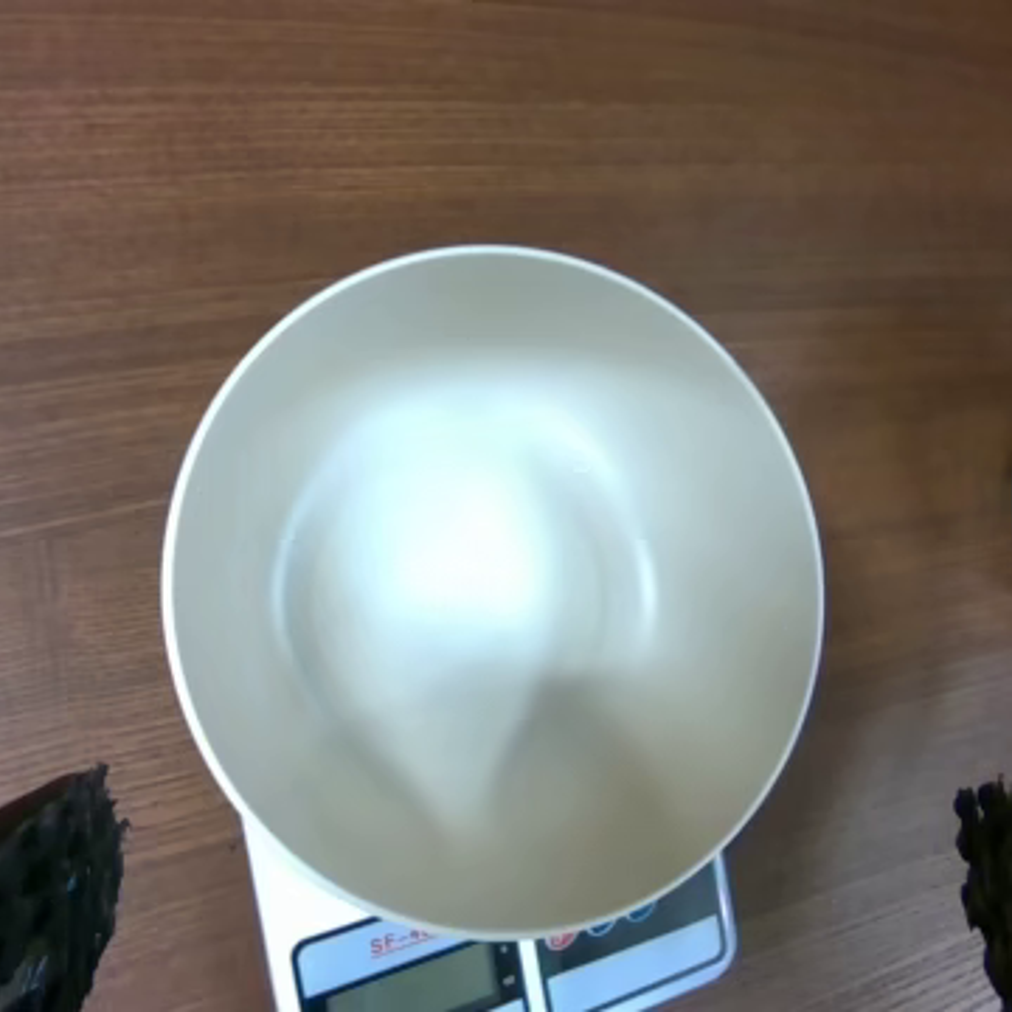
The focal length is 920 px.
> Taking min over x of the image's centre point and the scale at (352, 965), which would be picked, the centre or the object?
the object
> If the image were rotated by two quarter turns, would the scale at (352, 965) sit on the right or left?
right
